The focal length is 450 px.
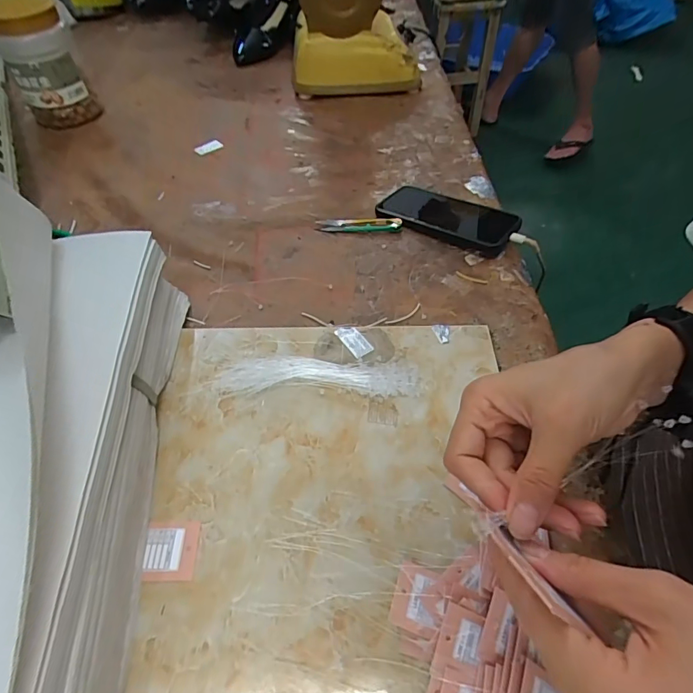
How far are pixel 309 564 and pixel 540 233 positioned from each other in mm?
1534

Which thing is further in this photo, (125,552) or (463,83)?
(463,83)

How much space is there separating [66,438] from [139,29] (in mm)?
1033

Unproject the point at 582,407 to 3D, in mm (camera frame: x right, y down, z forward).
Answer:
(117, 30, 220)

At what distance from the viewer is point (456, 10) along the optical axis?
152.7cm

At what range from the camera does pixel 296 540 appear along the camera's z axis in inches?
12.76

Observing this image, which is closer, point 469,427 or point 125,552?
point 469,427

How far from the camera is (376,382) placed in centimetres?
38.4

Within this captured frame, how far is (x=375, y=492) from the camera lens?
0.345 m

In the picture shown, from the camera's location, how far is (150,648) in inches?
11.34

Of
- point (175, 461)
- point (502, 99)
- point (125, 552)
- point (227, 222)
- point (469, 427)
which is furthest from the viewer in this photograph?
point (502, 99)

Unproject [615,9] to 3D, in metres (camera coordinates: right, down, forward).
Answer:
(1.252, -1.568, 2.068)

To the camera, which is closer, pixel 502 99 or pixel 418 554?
pixel 418 554

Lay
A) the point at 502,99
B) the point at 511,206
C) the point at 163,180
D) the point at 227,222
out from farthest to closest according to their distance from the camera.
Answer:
the point at 502,99, the point at 511,206, the point at 163,180, the point at 227,222

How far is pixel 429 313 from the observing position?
18.05 inches

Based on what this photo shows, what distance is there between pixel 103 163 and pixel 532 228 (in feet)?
4.436

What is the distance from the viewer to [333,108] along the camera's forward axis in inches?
28.52

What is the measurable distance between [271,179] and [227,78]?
1.117 feet

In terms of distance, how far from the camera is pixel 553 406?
0.727 feet

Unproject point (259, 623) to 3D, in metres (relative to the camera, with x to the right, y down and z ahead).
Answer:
(-0.057, 0.183, 0.295)

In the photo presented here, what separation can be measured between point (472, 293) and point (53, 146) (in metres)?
0.666

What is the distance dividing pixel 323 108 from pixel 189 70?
11.30 inches

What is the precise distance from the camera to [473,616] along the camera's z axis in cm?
27.7
